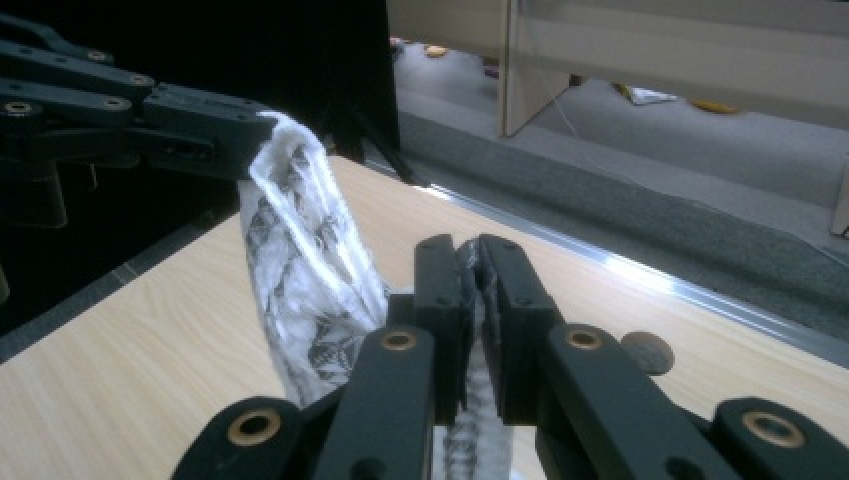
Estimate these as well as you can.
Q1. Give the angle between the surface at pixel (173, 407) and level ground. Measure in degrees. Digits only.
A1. 0

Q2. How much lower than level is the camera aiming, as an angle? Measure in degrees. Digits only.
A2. 44

